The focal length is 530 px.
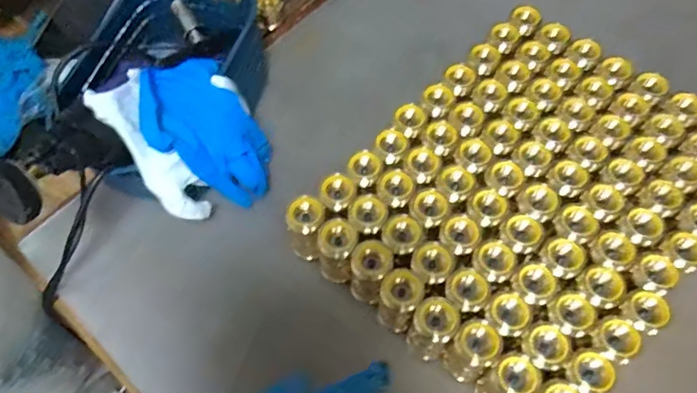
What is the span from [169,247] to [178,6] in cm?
24.8

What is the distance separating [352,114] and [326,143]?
4.3 cm

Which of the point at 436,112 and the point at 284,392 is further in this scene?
the point at 436,112

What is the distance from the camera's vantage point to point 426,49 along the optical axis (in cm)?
56.1

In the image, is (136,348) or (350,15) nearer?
(136,348)

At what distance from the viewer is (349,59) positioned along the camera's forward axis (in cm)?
55.6

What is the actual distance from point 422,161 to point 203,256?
0.21 meters

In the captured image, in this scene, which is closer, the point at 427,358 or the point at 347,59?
the point at 427,358

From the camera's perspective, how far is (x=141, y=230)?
0.48 meters

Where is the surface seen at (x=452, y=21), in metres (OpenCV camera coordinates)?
(0.112, -0.189, 0.574)

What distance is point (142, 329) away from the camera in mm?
455

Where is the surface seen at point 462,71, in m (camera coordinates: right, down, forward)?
(0.104, -0.114, 0.484)

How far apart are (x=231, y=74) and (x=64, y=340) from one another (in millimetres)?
344

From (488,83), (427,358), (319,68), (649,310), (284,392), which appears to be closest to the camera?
(284,392)

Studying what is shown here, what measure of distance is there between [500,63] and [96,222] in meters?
0.41

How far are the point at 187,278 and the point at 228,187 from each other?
9.4 cm

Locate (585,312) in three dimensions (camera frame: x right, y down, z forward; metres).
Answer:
(0.166, 0.081, 0.376)

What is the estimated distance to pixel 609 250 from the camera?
0.40 metres

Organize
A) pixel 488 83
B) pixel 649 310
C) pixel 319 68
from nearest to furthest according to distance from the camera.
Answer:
pixel 649 310 → pixel 488 83 → pixel 319 68

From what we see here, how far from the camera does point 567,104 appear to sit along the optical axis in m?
0.47

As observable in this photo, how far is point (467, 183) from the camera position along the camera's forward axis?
1.409ft

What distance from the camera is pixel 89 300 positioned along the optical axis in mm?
462

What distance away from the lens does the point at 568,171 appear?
0.43 metres
